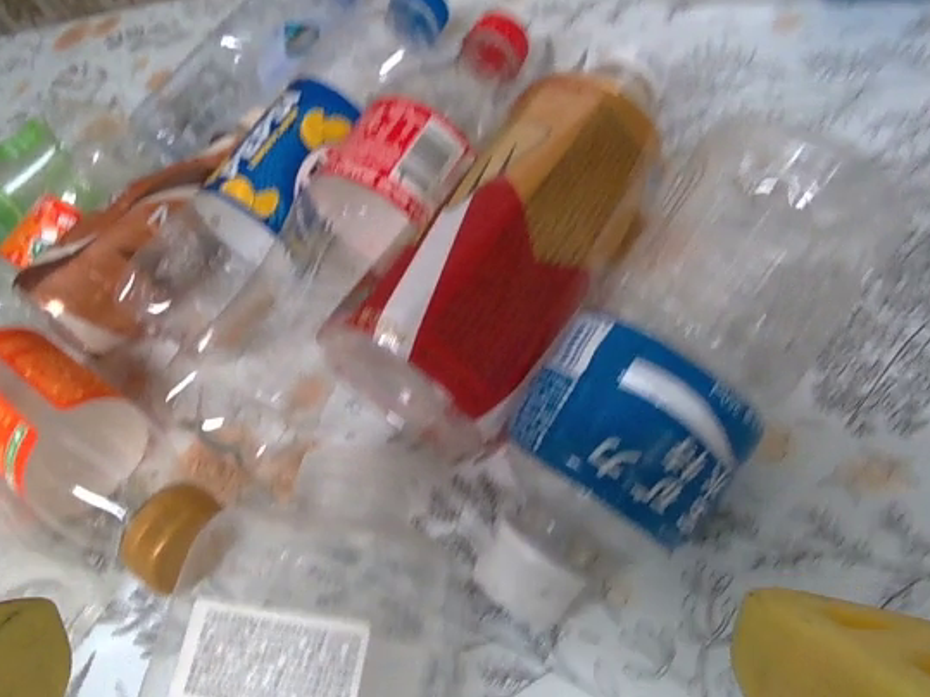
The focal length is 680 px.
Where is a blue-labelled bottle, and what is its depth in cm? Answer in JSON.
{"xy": [637, 430], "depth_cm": 17.9}
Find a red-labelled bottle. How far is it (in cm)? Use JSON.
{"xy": [465, 292], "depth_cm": 21.2}
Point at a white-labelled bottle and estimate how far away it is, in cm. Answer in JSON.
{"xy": [257, 682], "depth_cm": 18.9}
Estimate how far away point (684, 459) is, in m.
0.18
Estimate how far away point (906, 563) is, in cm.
19.2
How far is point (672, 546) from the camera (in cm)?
18.6
